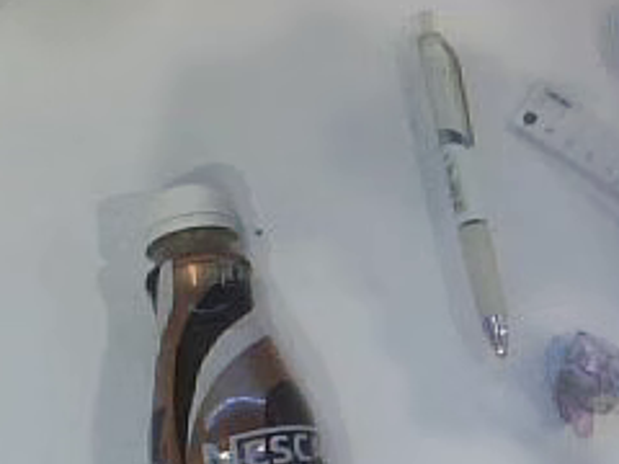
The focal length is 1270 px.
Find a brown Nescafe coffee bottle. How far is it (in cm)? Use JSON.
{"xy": [238, 442], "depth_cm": 41.2}
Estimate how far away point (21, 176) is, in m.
0.477
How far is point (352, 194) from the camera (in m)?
0.506
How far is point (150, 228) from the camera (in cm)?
45.0
